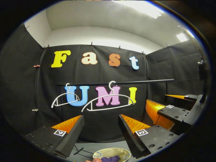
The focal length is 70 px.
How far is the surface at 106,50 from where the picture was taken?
About 110.0 cm
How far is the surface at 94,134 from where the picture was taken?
About 80.3 cm
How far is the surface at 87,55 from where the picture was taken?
About 99.3 cm
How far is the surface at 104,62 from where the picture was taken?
About 104.4 cm
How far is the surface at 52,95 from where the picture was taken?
About 75.4 cm
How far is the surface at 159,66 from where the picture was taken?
About 97.3 cm
